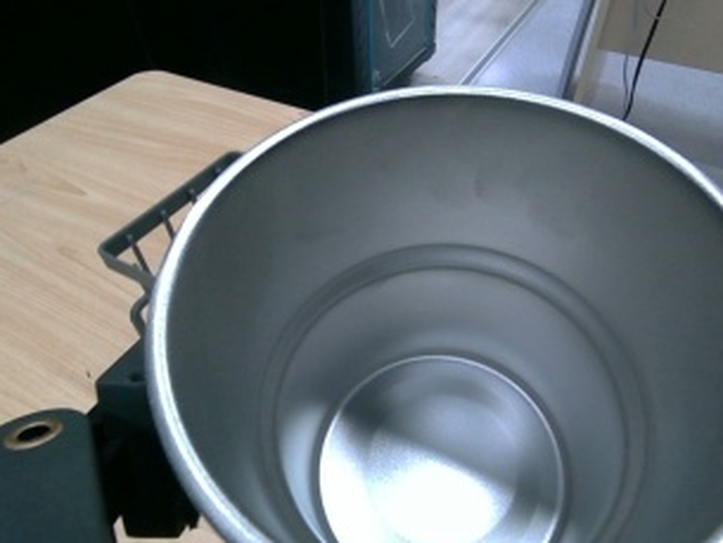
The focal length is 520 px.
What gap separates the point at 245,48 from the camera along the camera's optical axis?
1.32 metres

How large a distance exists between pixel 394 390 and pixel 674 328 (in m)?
0.06

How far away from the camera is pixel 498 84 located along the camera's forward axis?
75.66 inches

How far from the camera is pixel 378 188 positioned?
0.08m

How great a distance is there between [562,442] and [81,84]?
1.26 m

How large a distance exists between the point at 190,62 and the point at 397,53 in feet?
2.34

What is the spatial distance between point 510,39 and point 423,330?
2436mm

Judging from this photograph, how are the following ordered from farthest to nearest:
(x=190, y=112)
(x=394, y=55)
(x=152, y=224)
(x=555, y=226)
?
(x=394, y=55), (x=190, y=112), (x=152, y=224), (x=555, y=226)

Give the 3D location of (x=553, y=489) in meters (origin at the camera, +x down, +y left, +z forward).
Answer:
(0.041, -0.036, 0.093)

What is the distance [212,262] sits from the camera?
0.225ft

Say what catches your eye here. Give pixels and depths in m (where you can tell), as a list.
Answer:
- wooden table (8, 195): 0.438 m
- basket (155, 231)
- cup (477, 333): 0.103 m

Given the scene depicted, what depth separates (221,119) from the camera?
0.51 m

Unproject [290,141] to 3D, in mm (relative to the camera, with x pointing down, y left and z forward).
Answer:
(-18, 10, 73)

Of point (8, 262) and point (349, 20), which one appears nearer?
point (8, 262)

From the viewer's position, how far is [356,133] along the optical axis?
7.8 cm

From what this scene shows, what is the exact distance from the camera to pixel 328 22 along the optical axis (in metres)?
1.42

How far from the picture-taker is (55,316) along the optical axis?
0.34 meters
